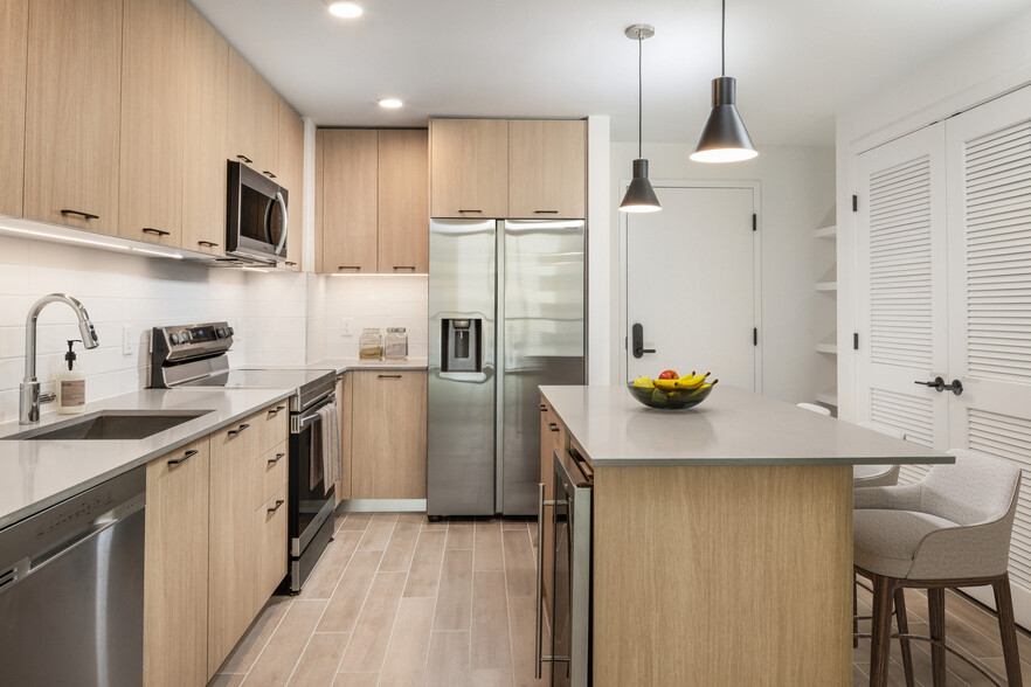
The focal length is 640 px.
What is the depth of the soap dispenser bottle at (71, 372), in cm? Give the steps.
Endpoints: (71, 339), (71, 414)
True size ≈ 24.6 cm
Apparent size = 414 - 339 = 75 px
Depth = focal length · true size / apparent size = 640 · 24.6 / 75 = 209.9 cm
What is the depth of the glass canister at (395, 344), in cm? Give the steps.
Endpoints: (395, 327), (395, 360)
True size ≈ 22.9 cm
Apparent size = 360 - 327 = 33 px
Depth = focal length · true size / apparent size = 640 · 22.9 / 33 = 444.1 cm
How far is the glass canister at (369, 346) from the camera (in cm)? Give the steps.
Endpoints: (371, 328), (371, 359)
True size ≈ 21.7 cm
Apparent size = 359 - 328 = 31 px
Depth = focal length · true size / apparent size = 640 · 21.7 / 31 = 448.0 cm
